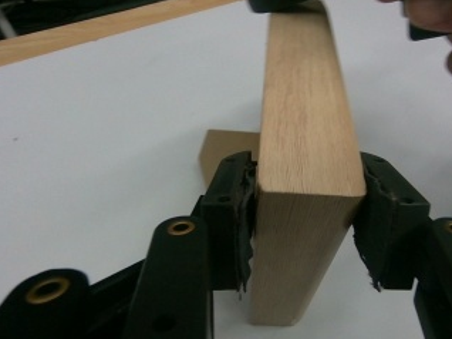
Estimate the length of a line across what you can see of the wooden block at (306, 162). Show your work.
Actual size ~ 2.6 cm
Opposite edges: (258, 160), (362, 166)
Size in the image = sqrt((362 - 258)**2 + (166 - 160)**2) = 104 px
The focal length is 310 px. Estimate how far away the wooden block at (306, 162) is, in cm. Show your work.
Depth = focal length * actual size / size in the image = 310 * 2.6 / 104 = 7.8 cm
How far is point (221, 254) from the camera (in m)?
0.074
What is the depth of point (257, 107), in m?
0.281
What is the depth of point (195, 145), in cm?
24.5
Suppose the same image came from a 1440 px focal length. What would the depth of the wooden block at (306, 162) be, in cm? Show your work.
Depth = focal length * actual size / size in the image = 1440 * 2.6 / 104 = 36.0 cm
